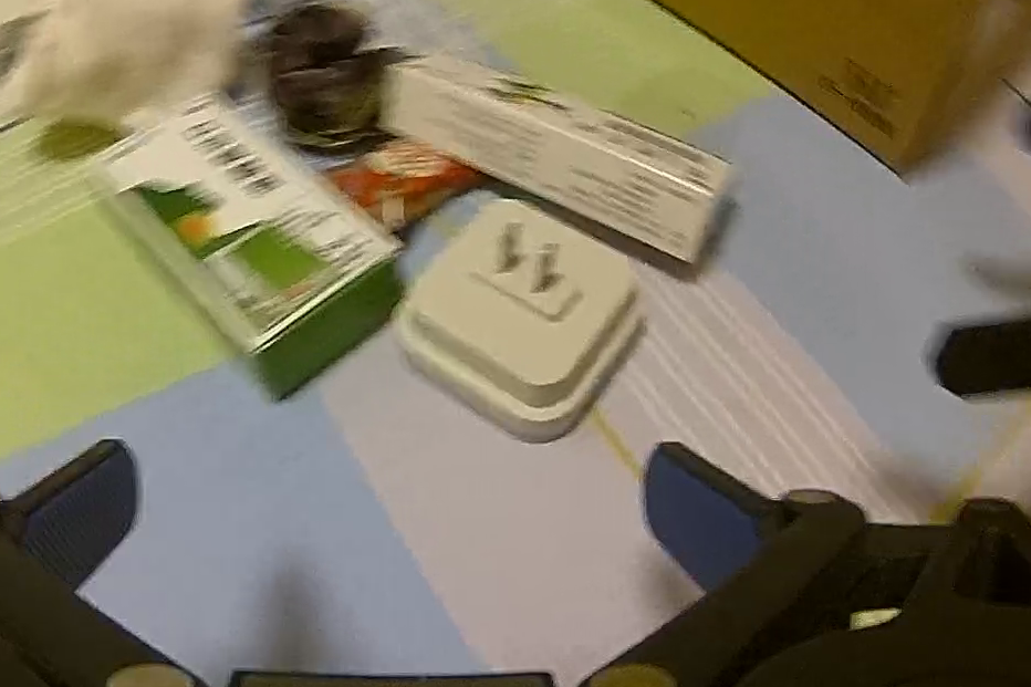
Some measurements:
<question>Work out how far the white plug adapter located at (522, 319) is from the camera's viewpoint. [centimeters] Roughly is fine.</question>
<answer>24 cm</answer>
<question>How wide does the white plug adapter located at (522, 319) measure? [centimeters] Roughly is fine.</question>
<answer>6 cm</answer>
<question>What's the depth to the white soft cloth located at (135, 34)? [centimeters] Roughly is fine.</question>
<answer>32 cm</answer>
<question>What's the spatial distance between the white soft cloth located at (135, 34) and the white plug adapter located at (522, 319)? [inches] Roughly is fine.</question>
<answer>8 in</answer>
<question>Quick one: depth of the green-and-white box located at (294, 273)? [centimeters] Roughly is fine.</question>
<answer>26 cm</answer>
